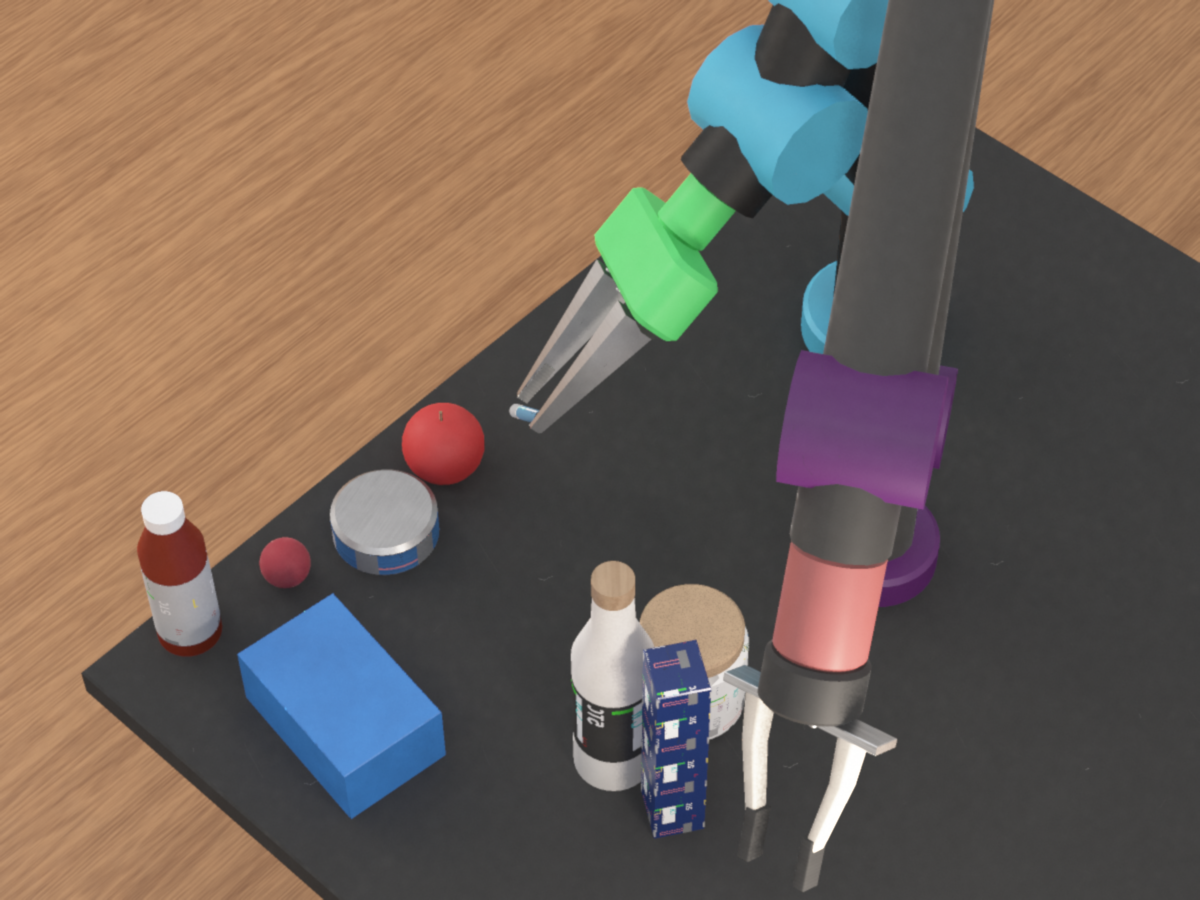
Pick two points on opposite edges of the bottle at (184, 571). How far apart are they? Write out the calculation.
True size: about 5.0 cm
Opposite edges: (144, 581), (209, 566)
Apparent size = sqrt((209 - 144)^2 + (581 - 566)^2) = 67 px
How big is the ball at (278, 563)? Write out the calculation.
True size: about 3.9 cm
Opposite edges: (260, 563), (310, 563)
Apparent size = 310 - 260 = 50 px
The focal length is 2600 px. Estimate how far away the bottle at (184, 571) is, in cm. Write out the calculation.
Depth = focal length * true size / apparent size = 2600 * 5.0 / 67 = 194.0 cm
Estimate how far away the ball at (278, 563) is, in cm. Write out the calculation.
Depth = focal length * true size / apparent size = 2600 * 3.9 / 50 = 202.8 cm
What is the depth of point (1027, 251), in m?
2.275
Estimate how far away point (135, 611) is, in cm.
283.8
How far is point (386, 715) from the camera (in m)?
1.912
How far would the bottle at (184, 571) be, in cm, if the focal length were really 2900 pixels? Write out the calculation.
Depth = focal length * true size / apparent size = 2900 * 5.0 / 67 = 216.4 cm
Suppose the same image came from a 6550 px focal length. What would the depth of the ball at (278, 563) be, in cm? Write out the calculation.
Depth = focal length * true size / apparent size = 6550 * 3.9 / 50 = 510.9 cm
